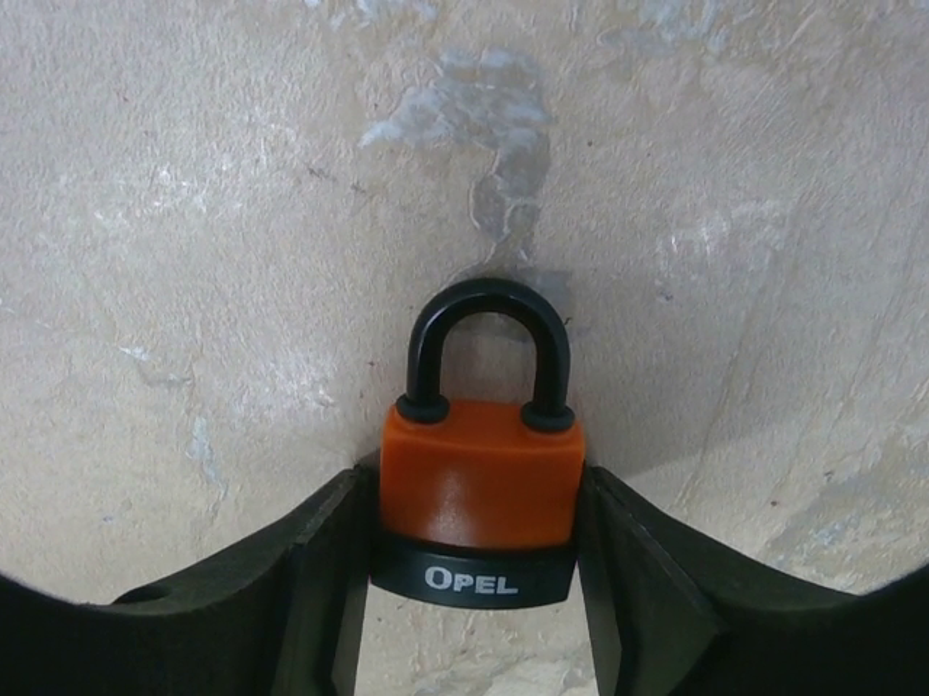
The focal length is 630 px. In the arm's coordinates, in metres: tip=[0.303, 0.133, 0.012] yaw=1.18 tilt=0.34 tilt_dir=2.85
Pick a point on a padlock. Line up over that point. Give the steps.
Padlock: at (479, 457)
Going straight down, the gripper lands at: (476, 467)
Gap right in the image ~ 0.001 m
Gap up in the image ~ 0.016 m
Image right, in the arm's axes = (cos(yaw), sin(yaw)) = (cos(1.18), sin(1.18)) = (0.381, 0.925)
Image up, in the arm's axes = (-sin(yaw), cos(yaw)) = (-0.925, 0.381)
Move = gap right * image right + gap up * image up = 0.001 * (0.381, 0.925) + 0.016 * (-0.925, 0.381) = (-0.014, 0.007) m
New position = tip + move = (0.303, 0.133) + (-0.014, 0.007) = (0.289, 0.140) m
Length of the move = sqrt((-0.014)**2 + 0.007**2) = 0.016 m
Lined up before moving (within 0.02 m)? 0.016 < 0.02, so yes
